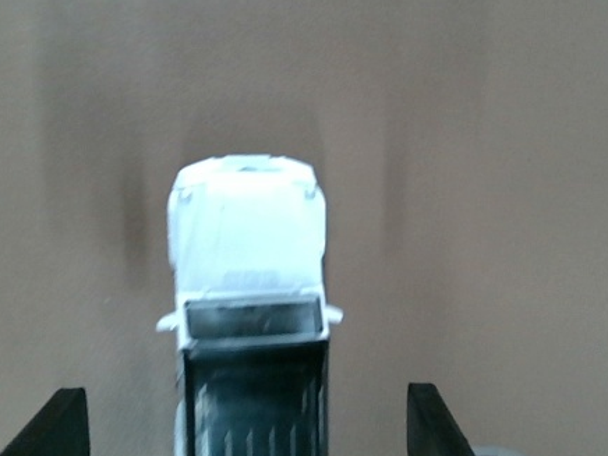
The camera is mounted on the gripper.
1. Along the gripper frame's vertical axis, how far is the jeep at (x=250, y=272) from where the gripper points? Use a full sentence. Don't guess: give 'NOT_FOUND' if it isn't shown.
From the hand camera's perspective, the jeep at (x=250, y=272) is offset from the gripper centerline by 1.4 inches up.
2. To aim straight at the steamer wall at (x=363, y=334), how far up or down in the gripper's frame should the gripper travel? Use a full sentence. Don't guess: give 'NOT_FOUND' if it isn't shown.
NOT_FOUND
